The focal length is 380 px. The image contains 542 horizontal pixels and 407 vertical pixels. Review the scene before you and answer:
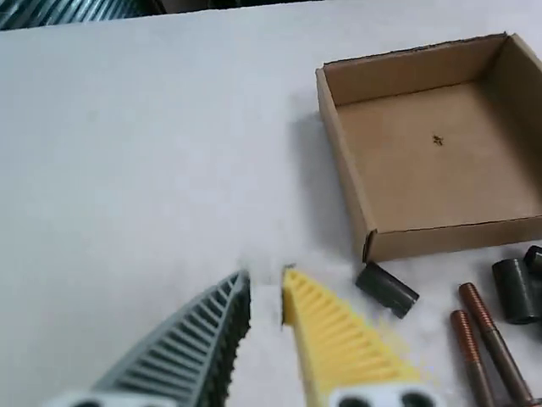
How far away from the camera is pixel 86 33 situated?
1.484 ft

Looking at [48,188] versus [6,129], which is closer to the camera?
[48,188]

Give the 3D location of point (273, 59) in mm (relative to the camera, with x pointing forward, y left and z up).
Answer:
(380, -1, 142)

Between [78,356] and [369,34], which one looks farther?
[369,34]

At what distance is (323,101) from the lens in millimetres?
296

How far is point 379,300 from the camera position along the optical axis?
0.753 ft

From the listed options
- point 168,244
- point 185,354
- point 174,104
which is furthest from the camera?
point 174,104

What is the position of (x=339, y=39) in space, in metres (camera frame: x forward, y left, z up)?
(0.383, -0.067, 0.163)

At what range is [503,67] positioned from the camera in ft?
1.02

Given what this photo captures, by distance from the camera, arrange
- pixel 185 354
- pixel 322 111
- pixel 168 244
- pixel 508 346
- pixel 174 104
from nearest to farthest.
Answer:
pixel 185 354, pixel 508 346, pixel 168 244, pixel 322 111, pixel 174 104

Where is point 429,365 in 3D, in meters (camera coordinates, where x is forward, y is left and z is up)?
(0.214, -0.088, -0.090)

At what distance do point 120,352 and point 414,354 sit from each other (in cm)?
17.7

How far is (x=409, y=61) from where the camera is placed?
30.8cm

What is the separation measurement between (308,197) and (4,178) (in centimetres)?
26.8

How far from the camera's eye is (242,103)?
35.3 cm

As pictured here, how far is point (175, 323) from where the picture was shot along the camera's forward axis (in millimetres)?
99

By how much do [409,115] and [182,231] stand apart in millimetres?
202

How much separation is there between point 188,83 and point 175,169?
10.8 cm

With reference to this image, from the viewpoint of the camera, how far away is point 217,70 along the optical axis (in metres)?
0.38

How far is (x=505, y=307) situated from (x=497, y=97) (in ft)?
0.58

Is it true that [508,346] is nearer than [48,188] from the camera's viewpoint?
Yes

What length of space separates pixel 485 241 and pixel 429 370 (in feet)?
0.29

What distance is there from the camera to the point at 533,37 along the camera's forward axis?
34.7 centimetres
